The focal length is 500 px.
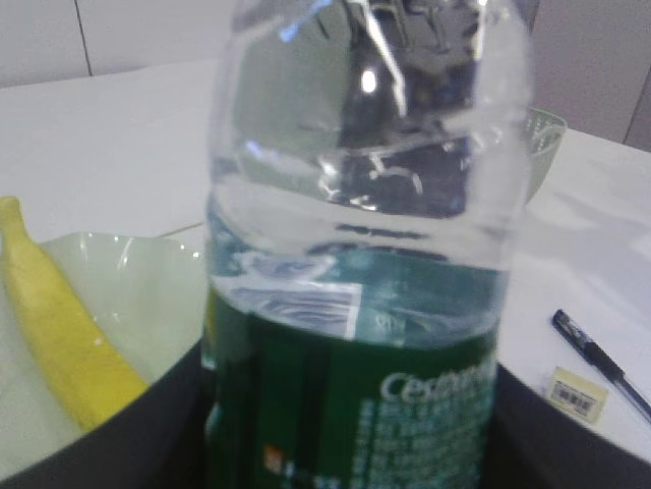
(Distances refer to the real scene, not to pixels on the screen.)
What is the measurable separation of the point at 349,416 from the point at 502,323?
13.95 inches

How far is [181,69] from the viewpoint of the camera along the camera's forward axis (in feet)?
3.234

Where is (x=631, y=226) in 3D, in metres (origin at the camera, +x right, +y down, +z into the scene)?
(0.321, -0.001, 0.532)

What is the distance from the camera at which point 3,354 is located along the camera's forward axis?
32.6cm

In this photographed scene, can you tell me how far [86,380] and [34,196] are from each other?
33.1 cm

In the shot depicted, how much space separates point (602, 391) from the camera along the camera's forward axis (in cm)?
30.9

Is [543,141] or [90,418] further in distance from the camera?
[543,141]

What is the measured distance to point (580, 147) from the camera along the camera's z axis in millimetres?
724

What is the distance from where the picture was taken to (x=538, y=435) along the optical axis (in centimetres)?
7.3

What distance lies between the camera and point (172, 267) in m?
0.358

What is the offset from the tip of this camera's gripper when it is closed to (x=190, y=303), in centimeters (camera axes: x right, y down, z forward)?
(-9.5, 2.0, 22.3)

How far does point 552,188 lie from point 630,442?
35.6 centimetres

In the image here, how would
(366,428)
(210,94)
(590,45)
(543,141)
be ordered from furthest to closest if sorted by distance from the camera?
(590,45) > (210,94) > (543,141) > (366,428)

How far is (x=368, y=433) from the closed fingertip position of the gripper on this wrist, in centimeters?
5.8

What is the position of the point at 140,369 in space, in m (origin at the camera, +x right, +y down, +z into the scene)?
(-0.120, 0.092, 0.326)

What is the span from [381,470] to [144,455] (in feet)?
0.104

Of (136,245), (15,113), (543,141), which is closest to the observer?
(136,245)

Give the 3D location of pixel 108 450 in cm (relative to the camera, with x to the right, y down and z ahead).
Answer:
(-3.0, 3.1, 7.0)

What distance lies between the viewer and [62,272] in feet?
1.139

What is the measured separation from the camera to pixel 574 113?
164.5cm

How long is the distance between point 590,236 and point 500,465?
0.497 m

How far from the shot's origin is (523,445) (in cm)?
7.0

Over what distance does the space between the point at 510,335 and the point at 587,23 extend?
1.481 meters

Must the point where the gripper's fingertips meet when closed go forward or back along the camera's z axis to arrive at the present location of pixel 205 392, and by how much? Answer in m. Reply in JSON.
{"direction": "back", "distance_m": 0.032}

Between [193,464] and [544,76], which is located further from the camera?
[544,76]

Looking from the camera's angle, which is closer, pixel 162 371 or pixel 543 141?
pixel 162 371

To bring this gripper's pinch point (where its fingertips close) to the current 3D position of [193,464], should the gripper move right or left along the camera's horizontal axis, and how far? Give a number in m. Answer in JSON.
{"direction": "left", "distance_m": 0.024}
